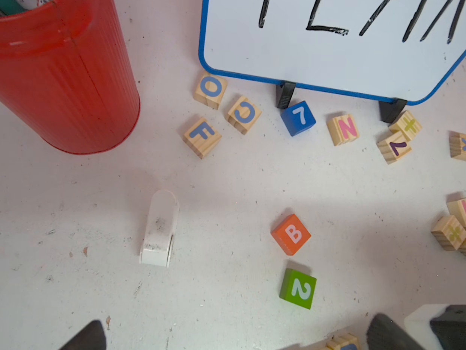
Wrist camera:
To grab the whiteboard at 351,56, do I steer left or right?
From what I can see, right.
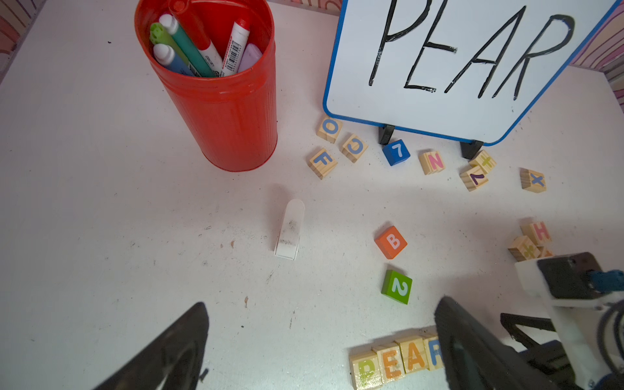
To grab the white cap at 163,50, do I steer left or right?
From what I can see, left.
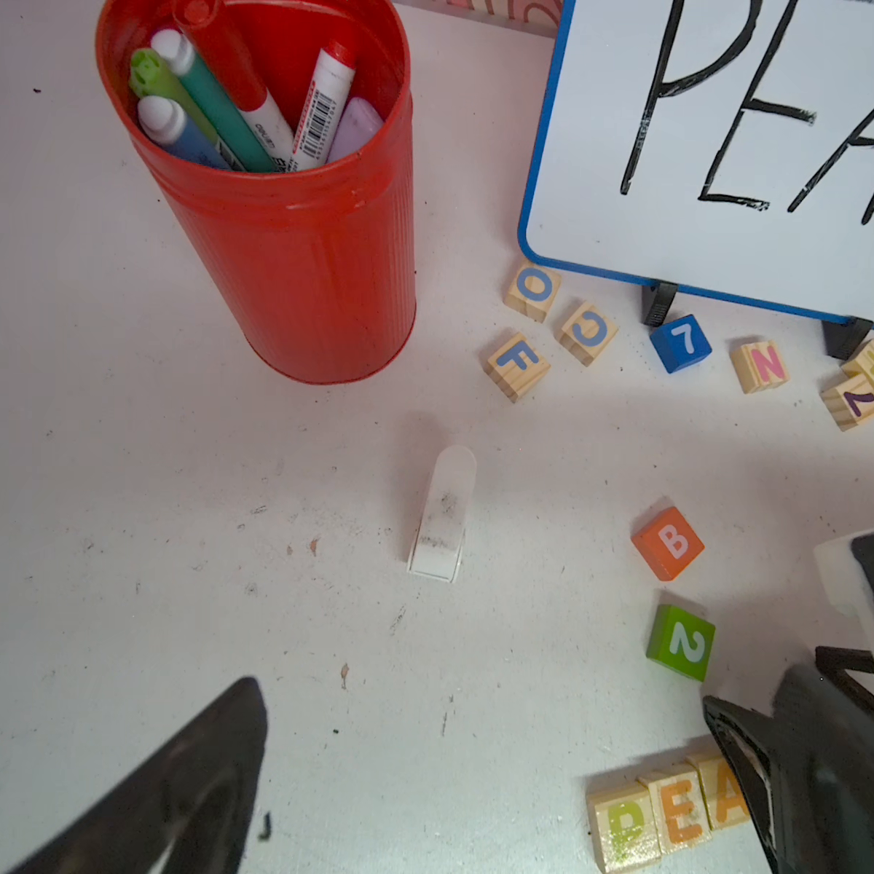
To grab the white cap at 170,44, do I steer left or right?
From what I can see, left.
